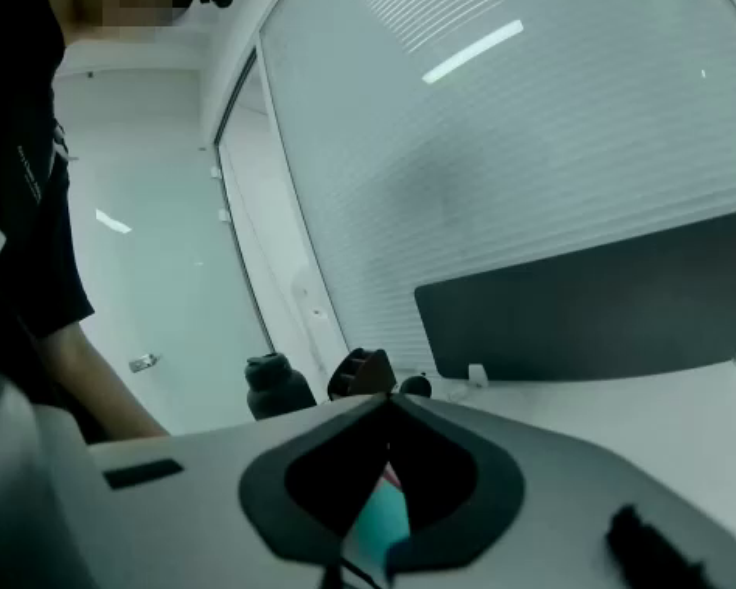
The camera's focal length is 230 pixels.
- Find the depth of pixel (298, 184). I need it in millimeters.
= 757
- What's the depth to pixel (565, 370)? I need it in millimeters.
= 342
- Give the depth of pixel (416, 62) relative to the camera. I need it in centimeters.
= 37.5
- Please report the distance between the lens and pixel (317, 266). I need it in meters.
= 0.797
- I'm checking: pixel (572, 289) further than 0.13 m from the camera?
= Yes.
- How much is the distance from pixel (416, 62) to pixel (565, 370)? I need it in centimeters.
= 71.3
